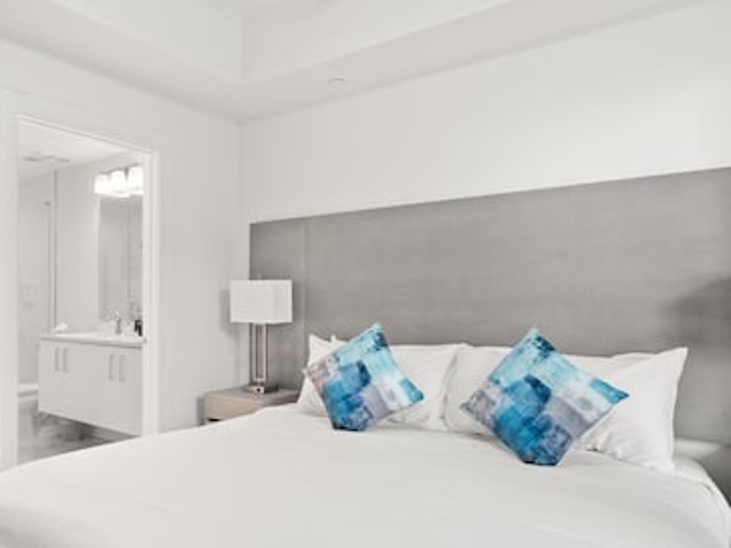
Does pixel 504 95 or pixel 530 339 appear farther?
pixel 504 95

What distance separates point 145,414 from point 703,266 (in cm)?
303

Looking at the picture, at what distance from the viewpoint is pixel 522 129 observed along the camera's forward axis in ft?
10.8

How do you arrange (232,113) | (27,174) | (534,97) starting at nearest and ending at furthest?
(534,97), (232,113), (27,174)

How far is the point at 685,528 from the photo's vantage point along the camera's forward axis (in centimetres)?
173

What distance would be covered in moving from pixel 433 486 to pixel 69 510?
1078mm

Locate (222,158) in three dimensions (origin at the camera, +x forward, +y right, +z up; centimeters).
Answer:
(419, -102, 81)

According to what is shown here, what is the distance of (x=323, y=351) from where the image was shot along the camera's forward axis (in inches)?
129

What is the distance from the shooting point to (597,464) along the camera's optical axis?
233 centimetres

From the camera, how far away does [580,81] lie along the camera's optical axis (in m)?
3.16

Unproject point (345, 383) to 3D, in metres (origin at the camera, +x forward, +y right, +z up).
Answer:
(2.81, -0.11, -0.51)

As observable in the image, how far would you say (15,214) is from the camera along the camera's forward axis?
280 cm

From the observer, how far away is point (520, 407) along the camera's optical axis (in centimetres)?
243

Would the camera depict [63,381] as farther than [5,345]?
Yes

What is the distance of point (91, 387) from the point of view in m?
4.38

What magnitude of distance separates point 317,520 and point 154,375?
237 centimetres

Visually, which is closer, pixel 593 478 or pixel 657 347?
pixel 593 478

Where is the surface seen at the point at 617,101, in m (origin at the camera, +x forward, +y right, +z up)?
(3.07, 1.15, 0.80)

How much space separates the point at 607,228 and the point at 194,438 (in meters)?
2.10

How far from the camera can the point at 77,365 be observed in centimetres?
453

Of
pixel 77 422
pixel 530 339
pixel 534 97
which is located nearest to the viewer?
pixel 530 339

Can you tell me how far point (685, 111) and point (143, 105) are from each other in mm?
2822

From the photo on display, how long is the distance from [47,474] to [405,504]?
113cm
